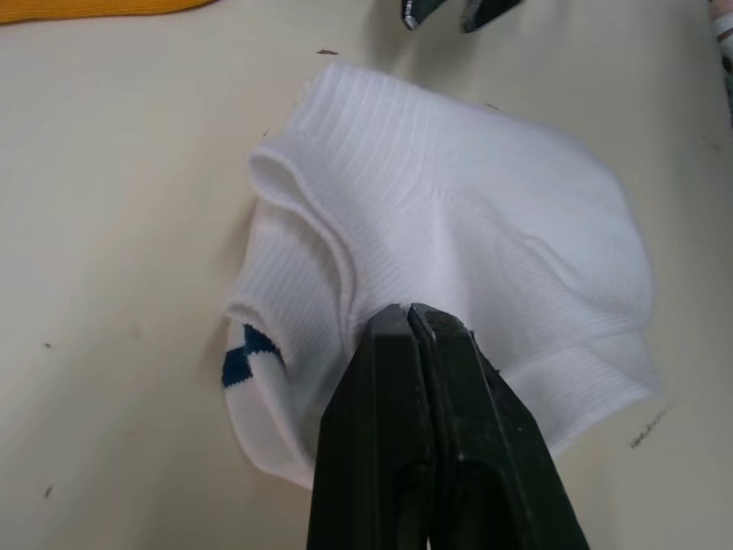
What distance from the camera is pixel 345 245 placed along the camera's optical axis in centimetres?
9.3

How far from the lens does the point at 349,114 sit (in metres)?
0.112

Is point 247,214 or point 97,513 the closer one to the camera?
point 97,513

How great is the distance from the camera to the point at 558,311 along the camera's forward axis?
9.9 centimetres

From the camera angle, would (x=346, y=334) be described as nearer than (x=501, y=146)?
Yes

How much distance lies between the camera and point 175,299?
106mm

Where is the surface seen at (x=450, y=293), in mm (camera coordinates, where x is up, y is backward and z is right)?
(-5, -104, 19)

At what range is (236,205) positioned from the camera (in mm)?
118

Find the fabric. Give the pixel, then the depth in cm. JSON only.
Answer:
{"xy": [482, 228], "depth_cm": 11.0}

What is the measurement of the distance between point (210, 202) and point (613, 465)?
0.118 m

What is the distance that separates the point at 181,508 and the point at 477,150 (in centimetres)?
10.7

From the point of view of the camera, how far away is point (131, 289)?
0.105 m

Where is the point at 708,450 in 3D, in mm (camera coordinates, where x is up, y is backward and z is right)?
(-45, -113, 86)

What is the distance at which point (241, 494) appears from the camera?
0.290 ft

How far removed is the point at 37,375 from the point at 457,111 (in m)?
0.119

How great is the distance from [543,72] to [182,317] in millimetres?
159

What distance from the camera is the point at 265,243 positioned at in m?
0.090
